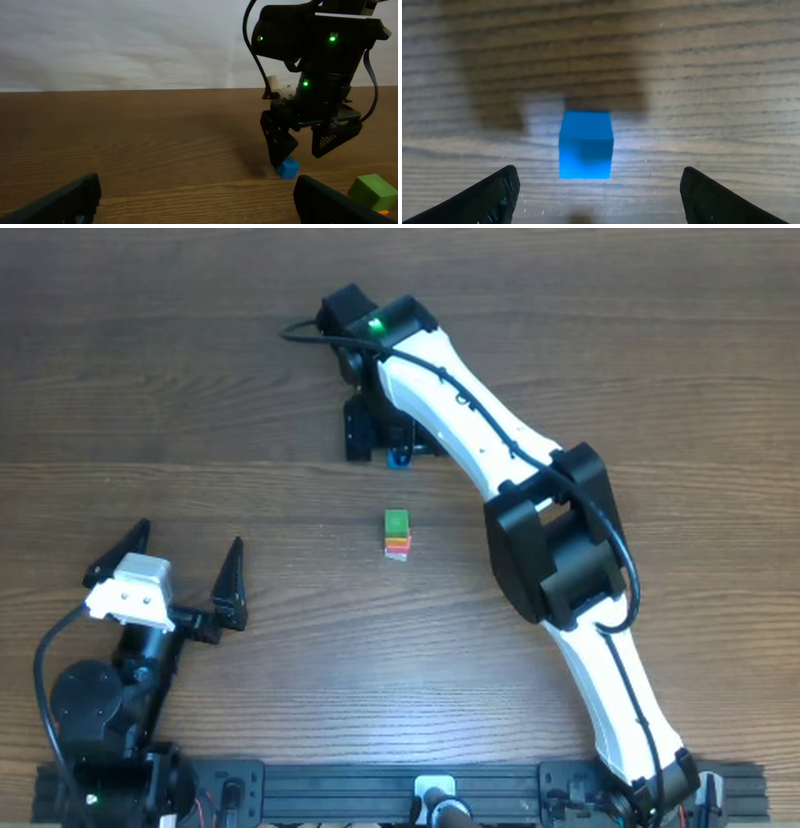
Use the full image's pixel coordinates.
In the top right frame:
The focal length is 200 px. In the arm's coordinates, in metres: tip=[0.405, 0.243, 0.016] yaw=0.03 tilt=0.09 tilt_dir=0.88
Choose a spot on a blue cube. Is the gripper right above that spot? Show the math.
Blue cube: pixel (586, 144)
Where the gripper would land: (600, 170)
Offset right in the image ≈ -0.008 m
Offset up in the image ≈ 0.015 m
Image right, in the arm's axes = (cos(yaw), sin(yaw)) = (cos(0.03), sin(0.03)) = (1.000, 0.030)
Image up, in the arm's axes = (-sin(yaw), cos(yaw)) = (-0.030, 1.000)
Move = offset right * image right + offset up * image up = -0.008 * (1.000, 0.030) + 0.015 * (-0.030, 1.000) = (-0.008, 0.015) m
Goal = tip + move = (0.405, 0.243) + (-0.008, 0.015) = (0.397, 0.258) m
Distance to move = sqrt((-0.008)^2 + 0.015^2) = 0.017 m
Lined up (within 0.02 m)? 0.017 < 0.02, so yes
